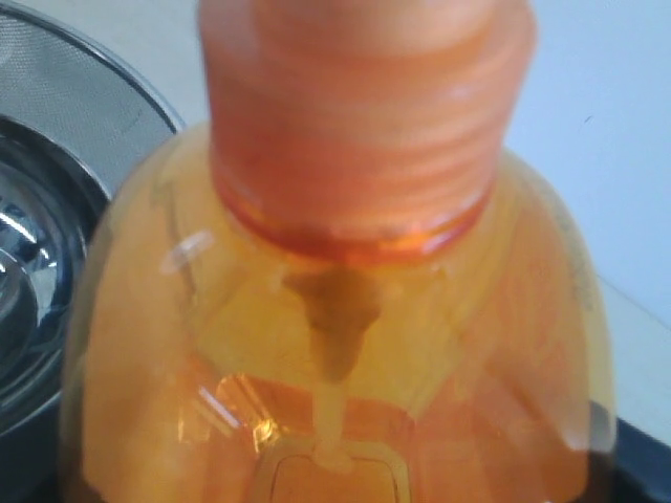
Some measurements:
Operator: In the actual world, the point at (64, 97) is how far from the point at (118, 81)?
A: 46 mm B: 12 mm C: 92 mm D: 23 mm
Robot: D
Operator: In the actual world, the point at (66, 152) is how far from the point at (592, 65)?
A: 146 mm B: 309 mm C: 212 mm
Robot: B
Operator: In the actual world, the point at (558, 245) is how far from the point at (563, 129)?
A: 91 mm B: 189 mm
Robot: A
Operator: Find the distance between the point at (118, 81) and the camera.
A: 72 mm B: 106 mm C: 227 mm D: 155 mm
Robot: C
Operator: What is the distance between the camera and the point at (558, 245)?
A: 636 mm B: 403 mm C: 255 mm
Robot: B
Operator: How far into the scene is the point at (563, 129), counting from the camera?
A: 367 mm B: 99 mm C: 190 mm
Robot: A
